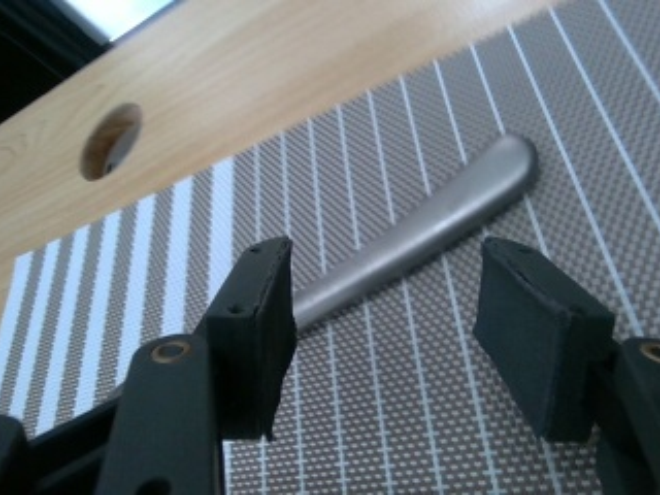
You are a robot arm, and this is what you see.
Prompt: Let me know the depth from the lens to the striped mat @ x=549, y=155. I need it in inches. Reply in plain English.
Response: From the viewpoint of this photo, the striped mat @ x=549, y=155 is 4.8in away.

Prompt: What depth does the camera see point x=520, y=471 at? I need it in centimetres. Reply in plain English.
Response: Relative to the camera, point x=520, y=471 sits at a depth of 9.8cm.

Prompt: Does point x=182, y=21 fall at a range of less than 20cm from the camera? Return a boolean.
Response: False

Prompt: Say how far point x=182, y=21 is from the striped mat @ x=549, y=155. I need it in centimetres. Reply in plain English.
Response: Going straight from point x=182, y=21 to the striped mat @ x=549, y=155 covers 22.6cm.

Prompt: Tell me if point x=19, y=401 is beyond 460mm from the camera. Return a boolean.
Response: False

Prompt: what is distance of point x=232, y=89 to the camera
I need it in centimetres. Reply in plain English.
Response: Point x=232, y=89 is at a depth of 20.8cm.

